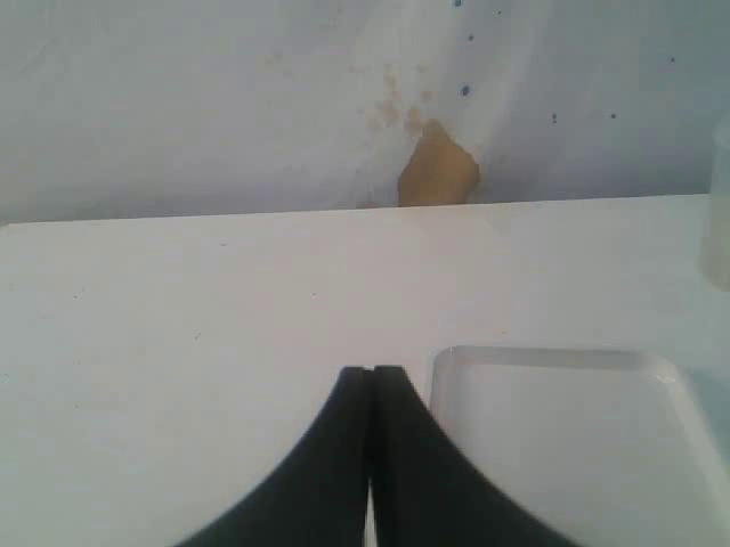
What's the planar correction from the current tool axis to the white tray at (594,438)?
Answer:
right by 14.4 cm and down by 16.5 cm
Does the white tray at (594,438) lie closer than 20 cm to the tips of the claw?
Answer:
nope
